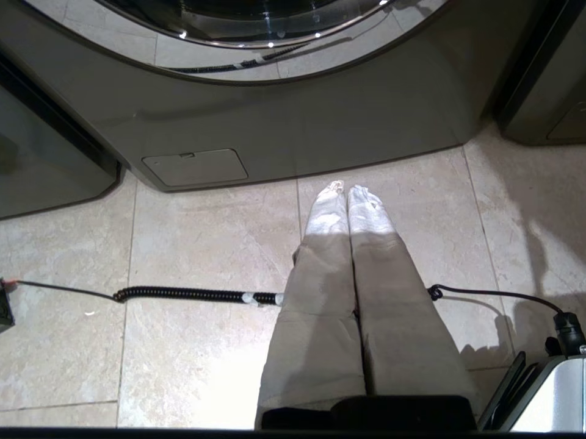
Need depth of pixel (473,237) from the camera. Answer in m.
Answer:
0.699 m
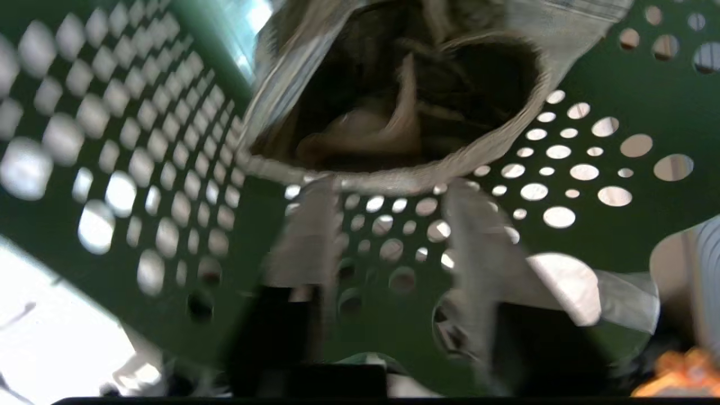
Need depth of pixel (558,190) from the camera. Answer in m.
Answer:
0.270 m
